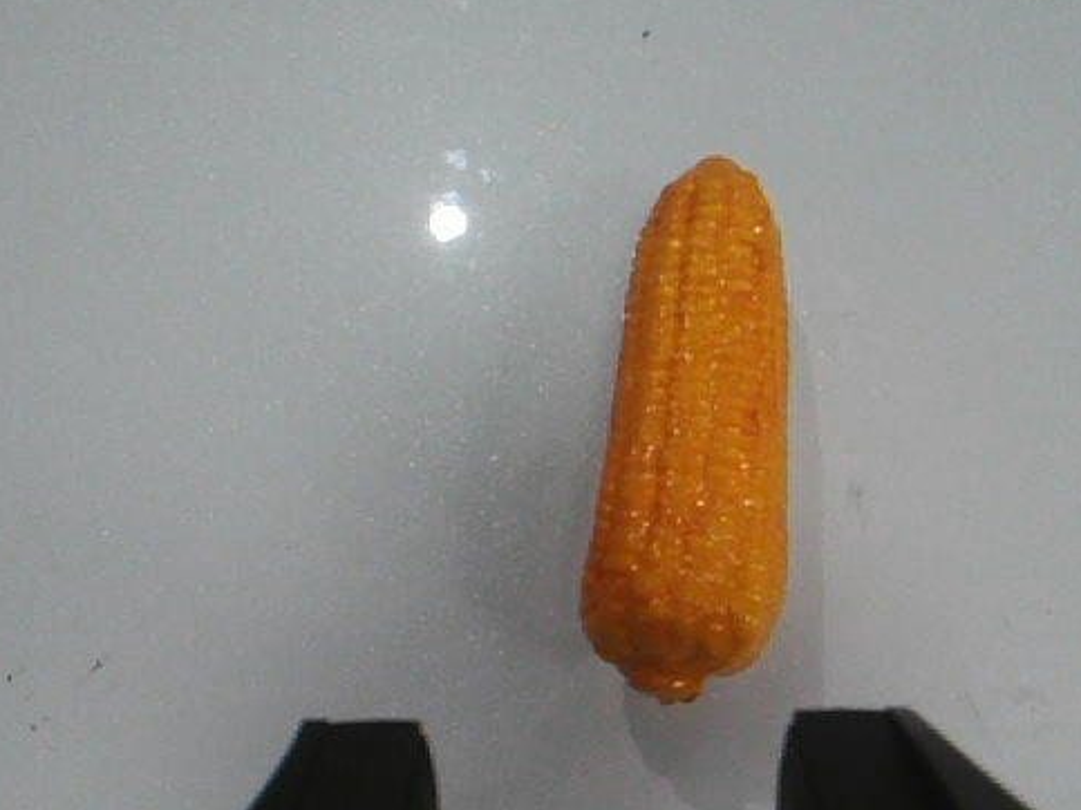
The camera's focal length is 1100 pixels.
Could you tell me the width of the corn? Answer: Around 40 millimetres, I'd say.
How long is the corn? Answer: around 133 millimetres
